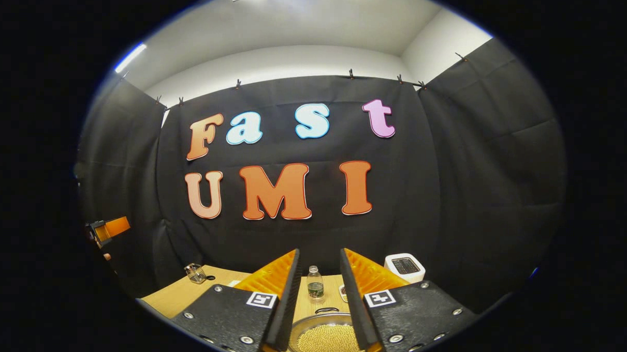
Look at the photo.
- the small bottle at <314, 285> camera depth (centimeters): 45.4
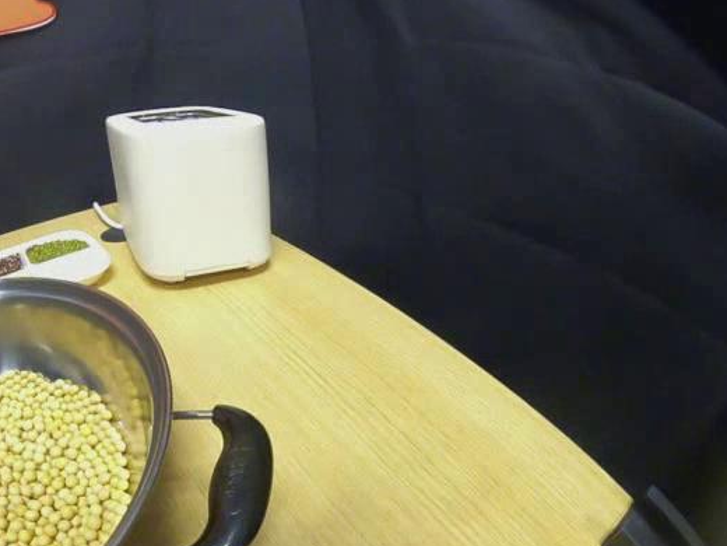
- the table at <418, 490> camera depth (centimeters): 21.3
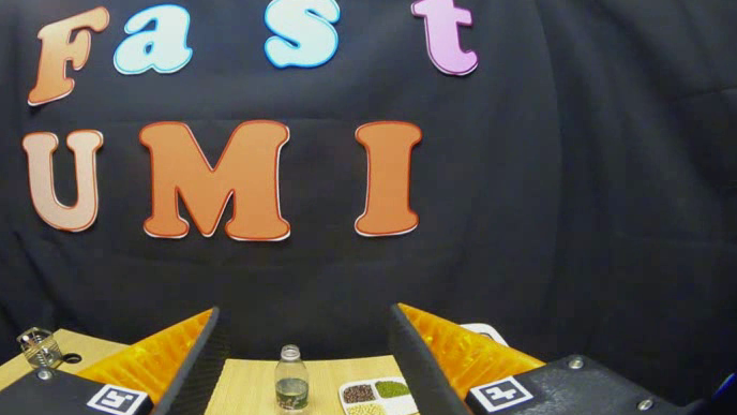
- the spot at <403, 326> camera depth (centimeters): 13.5
